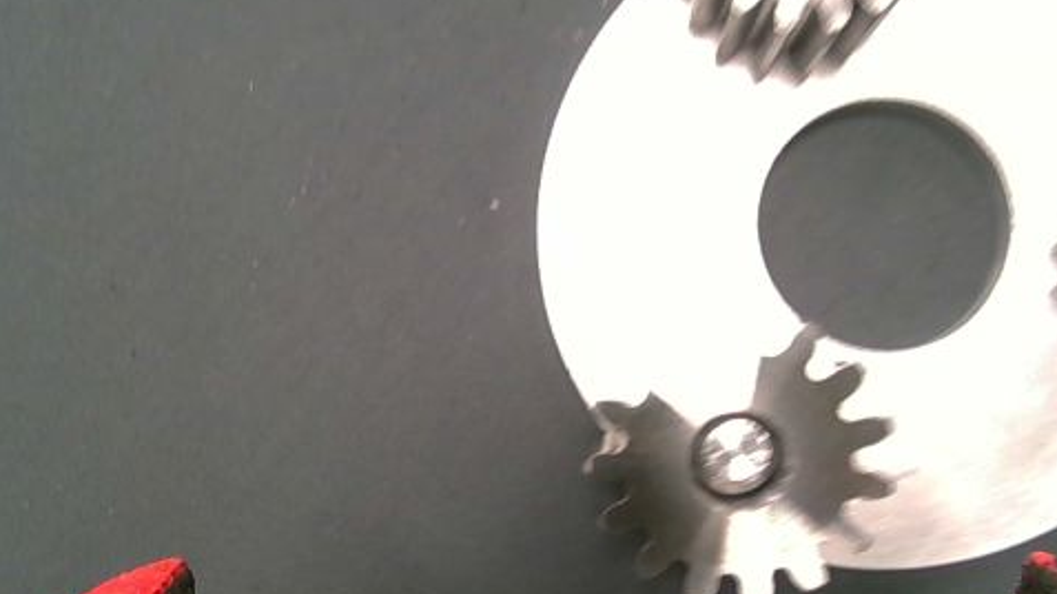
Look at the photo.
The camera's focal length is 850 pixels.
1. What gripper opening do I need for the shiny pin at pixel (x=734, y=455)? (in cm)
Something like 1.6 centimetres.
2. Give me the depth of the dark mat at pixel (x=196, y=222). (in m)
About 0.194 metres from the camera.
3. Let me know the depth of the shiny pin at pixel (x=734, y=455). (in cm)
Around 15.1 centimetres.
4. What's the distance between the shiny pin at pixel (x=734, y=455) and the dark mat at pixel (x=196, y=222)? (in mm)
Just about 130 millimetres.
